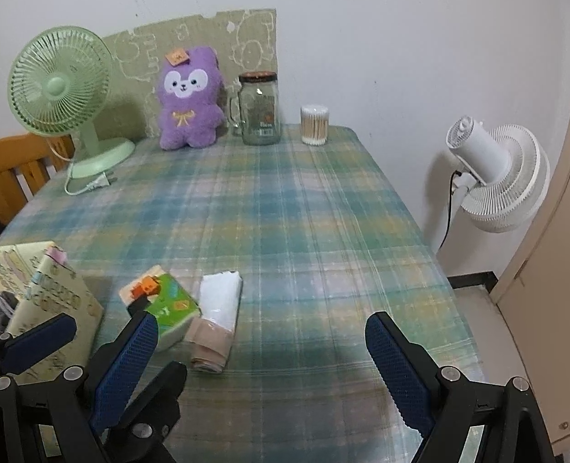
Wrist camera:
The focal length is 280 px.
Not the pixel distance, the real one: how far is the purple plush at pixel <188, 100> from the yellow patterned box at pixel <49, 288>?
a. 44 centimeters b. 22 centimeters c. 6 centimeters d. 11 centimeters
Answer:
a. 44 centimeters
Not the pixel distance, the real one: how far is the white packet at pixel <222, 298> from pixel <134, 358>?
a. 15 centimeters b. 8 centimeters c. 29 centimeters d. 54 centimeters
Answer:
a. 15 centimeters
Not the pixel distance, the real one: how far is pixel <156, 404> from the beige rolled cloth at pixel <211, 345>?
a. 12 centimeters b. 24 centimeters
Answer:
a. 12 centimeters
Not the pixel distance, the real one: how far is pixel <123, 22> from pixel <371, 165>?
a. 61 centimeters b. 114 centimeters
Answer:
a. 61 centimeters
